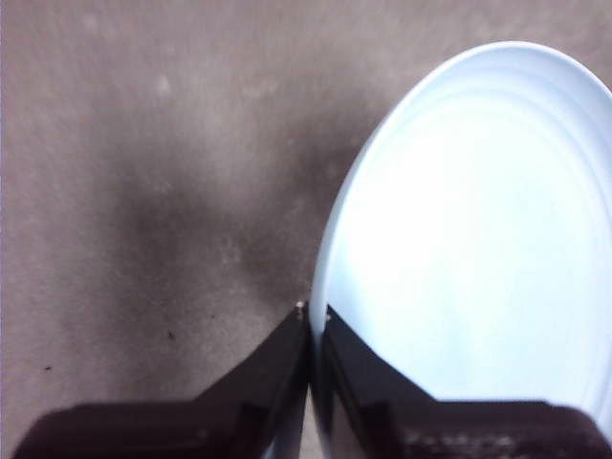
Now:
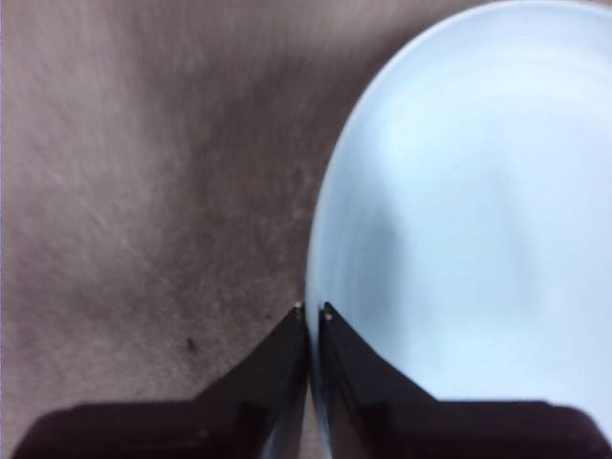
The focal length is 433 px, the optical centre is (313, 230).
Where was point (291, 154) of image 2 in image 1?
[218, 232]
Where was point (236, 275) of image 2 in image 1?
[192, 298]
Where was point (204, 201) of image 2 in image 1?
[171, 260]
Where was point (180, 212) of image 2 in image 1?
[158, 267]
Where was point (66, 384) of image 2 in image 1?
[95, 367]
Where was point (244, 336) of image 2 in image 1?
[198, 330]
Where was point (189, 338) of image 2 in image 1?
[169, 332]
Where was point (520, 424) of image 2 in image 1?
on the gripper
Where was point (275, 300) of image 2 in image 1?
[215, 309]
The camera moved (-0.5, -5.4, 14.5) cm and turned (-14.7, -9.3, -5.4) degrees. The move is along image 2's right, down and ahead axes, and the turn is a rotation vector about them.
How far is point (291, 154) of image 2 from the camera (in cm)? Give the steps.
Same point in image 1: (218, 232)
Lens distortion: small
Corrected for the turn = (218, 232) rotated by (14.7, 9.3, 5.4) degrees = (294, 114)
Shift in y = 114 − 154 = -40 px
Pixels from centre = 114 − 230 = -116 px
Depth = (focal length × move down − pixels from centre × move ahead) / shift = (433 × (-5.4) − (-116) × 14.5) / (-40) = (-2338.2 − (-1682)) / (-40) = -656.2 / (-40) = 16.4 cm
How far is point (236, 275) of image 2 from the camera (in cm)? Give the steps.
Same point in image 1: (192, 298)
Lens distortion: small
Corrected for the turn = (192, 298) rotated by (14.7, 9.3, 5.4) degrees = (265, 178)
Shift in y = 178 − 275 = -97 px
Pixels from centre = 178 − 230 = -52 px
Depth = (focal length × move down − pixels from centre × move ahead) / shift = (433 × (-5.4) − (-52) × 14.5) / (-97) = (-2338.2 − (-754)) / (-97) = -1584.2 / (-97) = 16.3 cm
